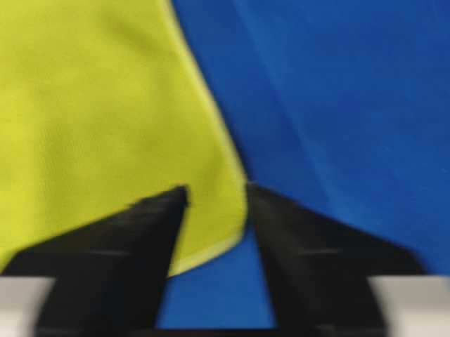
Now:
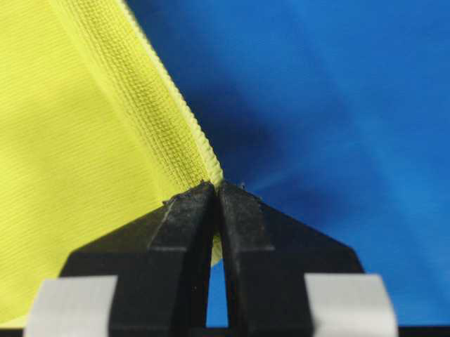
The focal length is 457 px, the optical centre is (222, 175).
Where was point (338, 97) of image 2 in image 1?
[304, 146]
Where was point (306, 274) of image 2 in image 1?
on the gripper
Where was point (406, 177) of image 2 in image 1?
[356, 207]
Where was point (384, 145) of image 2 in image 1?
[340, 183]
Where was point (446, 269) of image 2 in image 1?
hidden
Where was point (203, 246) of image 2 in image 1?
on the gripper
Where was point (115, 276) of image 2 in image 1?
on the gripper
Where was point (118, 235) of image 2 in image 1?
on the gripper
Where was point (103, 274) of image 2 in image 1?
on the gripper
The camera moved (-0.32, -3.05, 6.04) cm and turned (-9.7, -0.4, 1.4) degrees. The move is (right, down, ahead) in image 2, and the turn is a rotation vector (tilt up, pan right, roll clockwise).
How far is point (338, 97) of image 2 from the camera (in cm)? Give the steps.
In image 1: (304, 146)
Lens distortion: small
Corrected for the turn = (304, 146) rotated by (9.7, 0.4, -1.4) degrees = (308, 65)
Shift in y = 65 − 97 = -32 px
Pixels from centre = 65 − 175 = -110 px
Depth = (focal length × move down − pixels from centre × move ahead) / shift = (457 × (-3.05) − (-110) × 6.04) / (-32) = (-1393.85 − (-664.4)) / (-32) = -729.45 / (-32) = 22.8 cm
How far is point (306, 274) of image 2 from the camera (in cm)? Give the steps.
In image 1: it moves with the camera, so can't triangulate
Depth ≈ 8.0 cm
